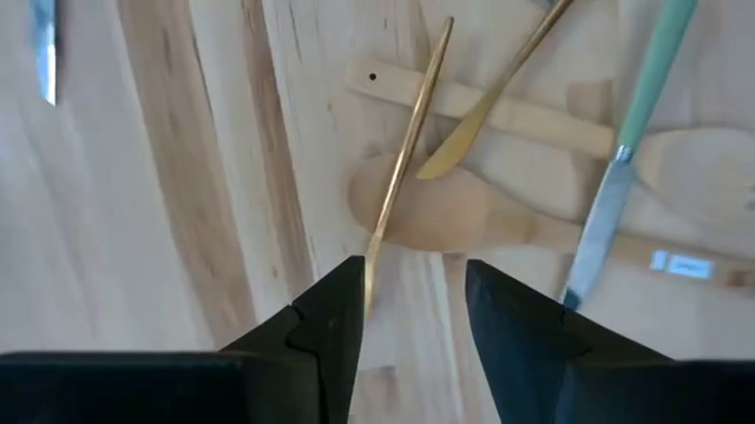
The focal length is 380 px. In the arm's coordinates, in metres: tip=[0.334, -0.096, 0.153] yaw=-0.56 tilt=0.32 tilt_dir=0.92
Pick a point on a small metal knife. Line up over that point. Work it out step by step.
Small metal knife: at (45, 54)
Going straight down, the gripper lands at: (390, 238)
Offset right in the picture ≈ -0.215 m
Offset up in the picture ≈ 0.117 m
Picture right, in the arm's axes = (cos(yaw), sin(yaw)) = (cos(-0.56), sin(-0.56)) = (0.847, -0.531)
Picture up, in the arm's axes = (-sin(yaw), cos(yaw)) = (0.531, 0.847)
Move = offset right × picture right + offset up × picture up = -0.215 × (0.847, -0.531) + 0.117 × (0.531, 0.847) = (-0.120, 0.213) m
Goal = tip + move = (0.334, -0.096) + (-0.120, 0.213) = (0.214, 0.117) m
Distance to move = √((-0.120)² + 0.213²) = 0.244 m
Lined up to begin with (within 0.02 m)? 0.244 ≥ 0.02, so no
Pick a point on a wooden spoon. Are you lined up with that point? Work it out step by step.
Wooden spoon: at (454, 216)
Going straight down, the gripper lands at: (390, 238)
Offset right in the picture ≈ 0.042 m
Offset up in the picture ≈ 0.014 m
Picture right, in the arm's axes = (cos(yaw), sin(yaw)) = (cos(-0.56), sin(-0.56)) = (0.847, -0.531)
Picture up, in the arm's axes = (-sin(yaw), cos(yaw)) = (0.531, 0.847)
Move = offset right × picture right + offset up × picture up = 0.042 × (0.847, -0.531) + 0.014 × (0.531, 0.847) = (0.043, -0.010) m
Goal = tip + move = (0.334, -0.096) + (0.043, -0.010) = (0.377, -0.106) m
Distance to move = √(0.043² + (-0.010)²) = 0.044 m
Lined up (within 0.02 m)? 0.044 ≥ 0.02, so no
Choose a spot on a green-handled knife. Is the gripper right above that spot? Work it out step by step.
Green-handled knife: at (619, 172)
Going straight down, the gripper lands at: (390, 238)
Offset right in the picture ≈ 0.147 m
Offset up in the picture ≈ 0.042 m
Picture right, in the arm's axes = (cos(yaw), sin(yaw)) = (cos(-0.56), sin(-0.56)) = (0.847, -0.531)
Picture up, in the arm's axes = (-sin(yaw), cos(yaw)) = (0.531, 0.847)
Move = offset right × picture right + offset up × picture up = 0.147 × (0.847, -0.531) + 0.042 × (0.531, 0.847) = (0.147, -0.042) m
Goal = tip + move = (0.334, -0.096) + (0.147, -0.042) = (0.481, -0.138) m
Distance to move = √(0.147² + (-0.042)²) = 0.153 m
Lined up (within 0.02 m)? 0.153 ≥ 0.02, so no
